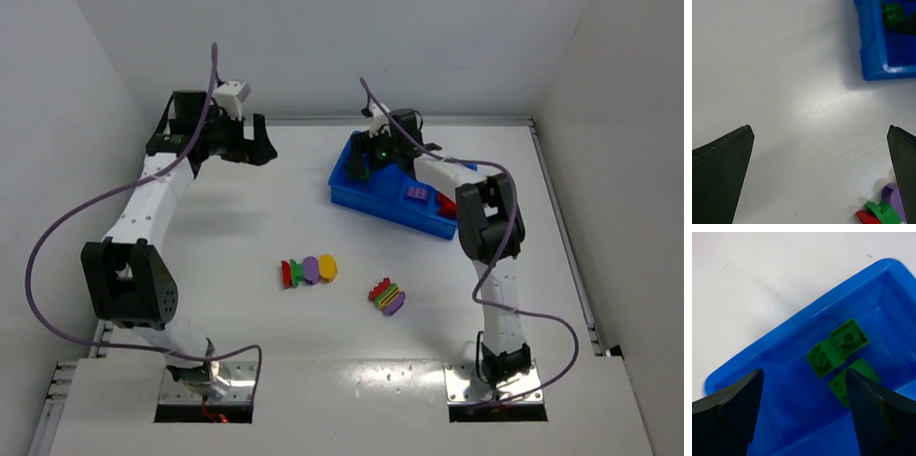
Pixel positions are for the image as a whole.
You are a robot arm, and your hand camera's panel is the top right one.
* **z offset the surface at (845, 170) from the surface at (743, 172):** 9.6 inches
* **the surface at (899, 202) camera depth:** 14.2 inches
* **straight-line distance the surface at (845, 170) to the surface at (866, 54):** 7.6 inches
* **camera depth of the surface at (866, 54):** 14.8 inches
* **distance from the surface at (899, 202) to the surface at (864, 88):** 7.5 inches
